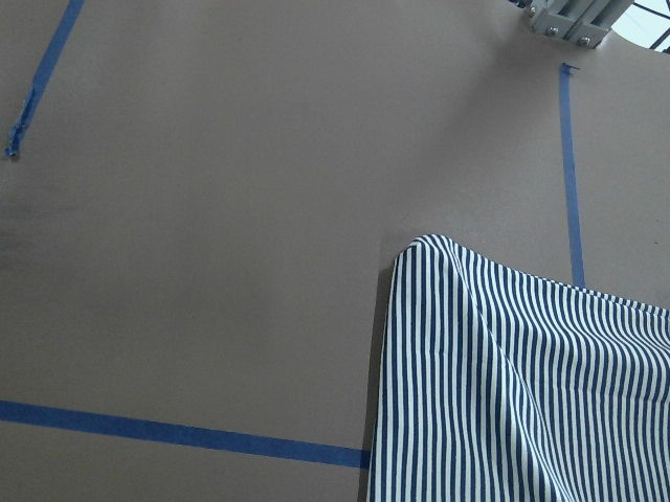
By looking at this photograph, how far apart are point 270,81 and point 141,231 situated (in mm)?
150

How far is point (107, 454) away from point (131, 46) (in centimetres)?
27.5

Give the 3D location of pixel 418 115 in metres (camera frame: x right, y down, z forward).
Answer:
(0.065, -0.109, 0.383)

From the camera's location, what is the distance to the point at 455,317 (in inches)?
12.66

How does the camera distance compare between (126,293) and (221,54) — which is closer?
(126,293)

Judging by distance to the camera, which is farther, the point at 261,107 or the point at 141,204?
the point at 261,107

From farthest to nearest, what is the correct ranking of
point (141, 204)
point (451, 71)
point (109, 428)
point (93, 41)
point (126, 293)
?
1. point (451, 71)
2. point (93, 41)
3. point (141, 204)
4. point (126, 293)
5. point (109, 428)

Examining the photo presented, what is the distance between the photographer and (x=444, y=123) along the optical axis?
0.385 m

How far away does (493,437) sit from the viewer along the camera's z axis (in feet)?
0.979

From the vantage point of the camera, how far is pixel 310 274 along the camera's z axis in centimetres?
31.7

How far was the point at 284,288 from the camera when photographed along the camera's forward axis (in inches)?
12.20

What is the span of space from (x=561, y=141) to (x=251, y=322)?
294 mm

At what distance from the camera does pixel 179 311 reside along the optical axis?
0.291 m

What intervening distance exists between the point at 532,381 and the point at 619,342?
7.6 cm

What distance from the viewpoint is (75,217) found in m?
0.299

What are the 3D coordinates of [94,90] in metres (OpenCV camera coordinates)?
(-0.165, -0.112, 0.333)

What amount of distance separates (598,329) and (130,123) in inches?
13.91

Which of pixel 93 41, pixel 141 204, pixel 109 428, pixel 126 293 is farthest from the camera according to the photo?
pixel 93 41

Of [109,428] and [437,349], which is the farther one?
[437,349]

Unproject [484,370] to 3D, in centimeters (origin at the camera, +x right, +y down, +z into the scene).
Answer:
(9.5, 7.5, 31.3)

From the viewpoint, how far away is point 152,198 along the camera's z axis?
0.314 metres

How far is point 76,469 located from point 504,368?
0.255 meters

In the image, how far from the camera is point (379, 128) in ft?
1.216
